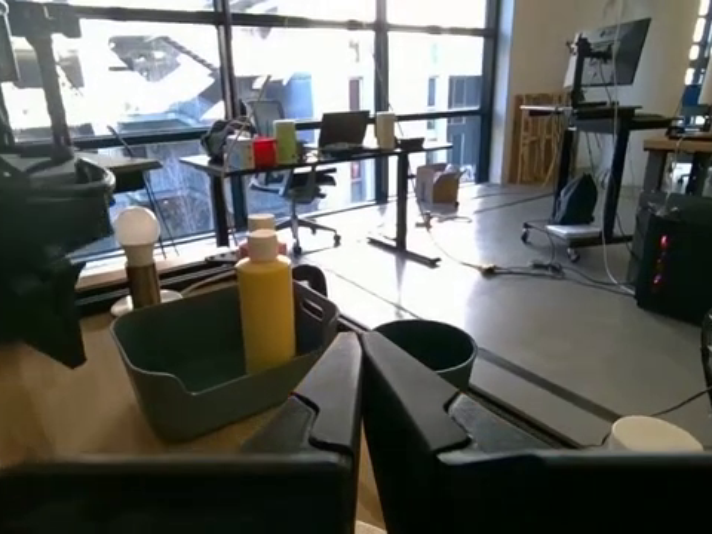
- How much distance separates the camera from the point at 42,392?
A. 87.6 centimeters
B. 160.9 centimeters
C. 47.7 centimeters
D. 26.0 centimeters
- C.
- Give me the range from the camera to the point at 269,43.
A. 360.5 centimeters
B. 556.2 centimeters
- A.
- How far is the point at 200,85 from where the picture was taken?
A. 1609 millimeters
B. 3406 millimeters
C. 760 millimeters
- B.
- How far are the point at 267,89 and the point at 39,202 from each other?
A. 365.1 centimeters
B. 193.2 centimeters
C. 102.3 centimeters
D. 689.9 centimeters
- A.
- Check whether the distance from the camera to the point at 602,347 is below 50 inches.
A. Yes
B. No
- B.
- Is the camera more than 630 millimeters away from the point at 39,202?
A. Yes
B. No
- B.
